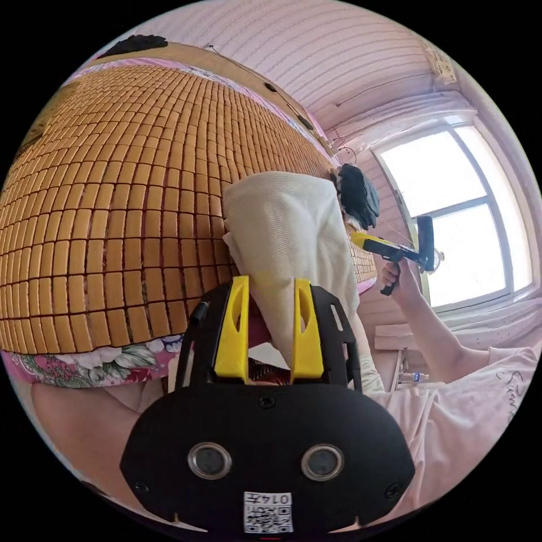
How far back from the lens is point x=366, y=275, in centimeters? Roughly is fine.
75 centimeters

Given point x=162, y=300 and point x=368, y=320, return the one closer to the camera.
point x=162, y=300

What is the depth value of point x=262, y=165, in centimeters? Roughly is fine.
34 centimeters

For this image, determine the depth of point x=177, y=219. Answer in centimeters. Roughly is fine.
18 centimeters

Camera distance of point x=176, y=223, in centimeters? Roughly is fine.
17 centimeters

Based on this photo, what's the distance between point x=162, y=300 and point x=176, y=223, in centimeters? Roughly is fine.
10 centimeters

Quick one: depth of point x=248, y=388, in centimeters? Roughly is fine.
5 centimeters

